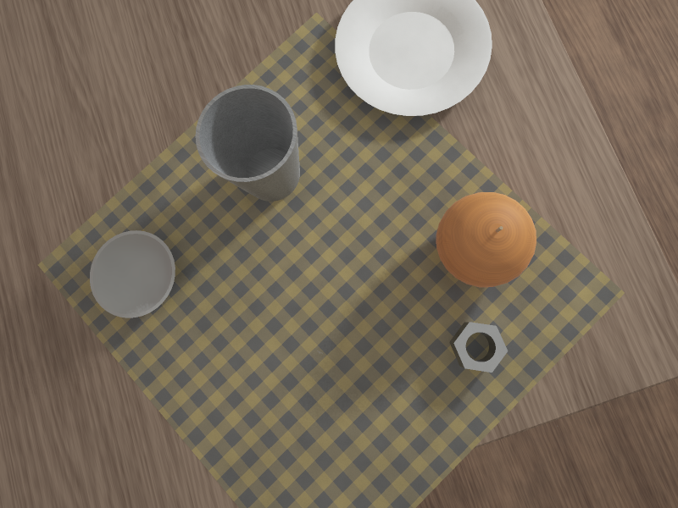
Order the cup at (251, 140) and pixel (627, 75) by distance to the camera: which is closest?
The cup at (251, 140)

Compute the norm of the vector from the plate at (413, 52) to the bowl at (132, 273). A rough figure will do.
About 34 cm

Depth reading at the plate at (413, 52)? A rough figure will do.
About 43 cm

